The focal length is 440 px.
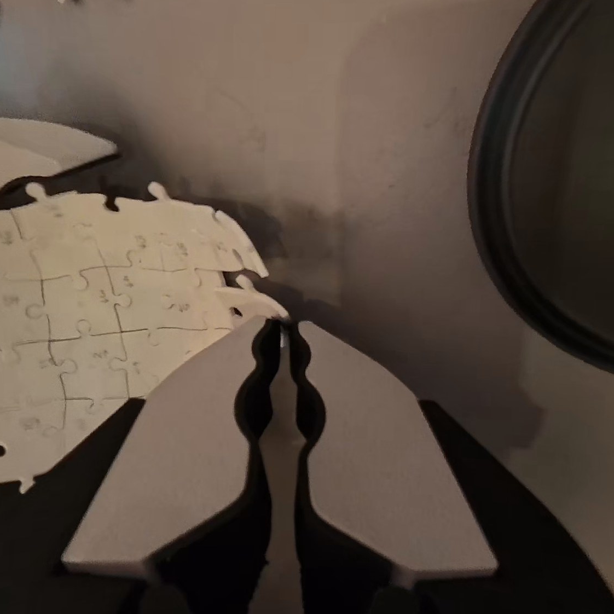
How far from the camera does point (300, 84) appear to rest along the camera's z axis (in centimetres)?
12.8

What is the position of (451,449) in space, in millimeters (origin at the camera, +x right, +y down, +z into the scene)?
(27, 27, 81)

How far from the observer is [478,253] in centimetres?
11.3

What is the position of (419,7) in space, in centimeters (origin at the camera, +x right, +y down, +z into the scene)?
(2.4, -6.4, 10.8)

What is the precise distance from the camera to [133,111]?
16.7cm

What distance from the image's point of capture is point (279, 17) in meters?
0.13

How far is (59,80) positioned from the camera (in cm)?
18.6

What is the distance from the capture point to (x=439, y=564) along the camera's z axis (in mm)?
60

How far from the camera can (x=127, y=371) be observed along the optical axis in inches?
6.19

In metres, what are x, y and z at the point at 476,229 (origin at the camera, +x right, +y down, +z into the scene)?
(0.039, -0.017, 0.109)

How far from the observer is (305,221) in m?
0.14

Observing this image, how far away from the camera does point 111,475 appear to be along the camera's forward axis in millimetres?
71
